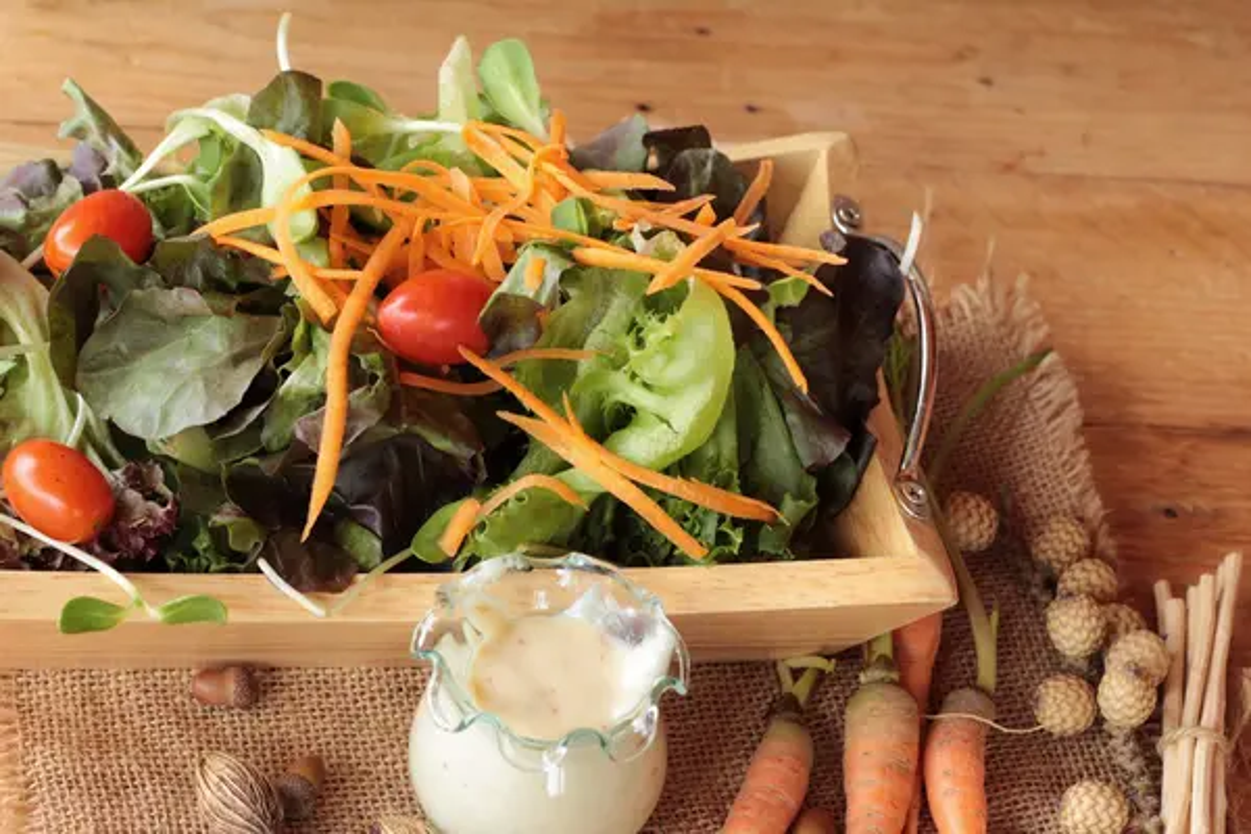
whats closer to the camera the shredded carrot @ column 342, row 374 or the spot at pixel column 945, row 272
the shredded carrot @ column 342, row 374
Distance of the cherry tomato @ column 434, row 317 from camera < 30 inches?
yes
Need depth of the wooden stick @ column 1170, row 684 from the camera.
24.9 inches
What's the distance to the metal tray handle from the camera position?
23.5 inches
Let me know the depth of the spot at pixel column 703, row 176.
24.7 inches
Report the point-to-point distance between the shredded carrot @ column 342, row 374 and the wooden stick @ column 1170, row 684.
9.0 inches
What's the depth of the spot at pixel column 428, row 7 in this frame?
31.4 inches
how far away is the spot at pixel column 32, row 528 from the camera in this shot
21.8 inches
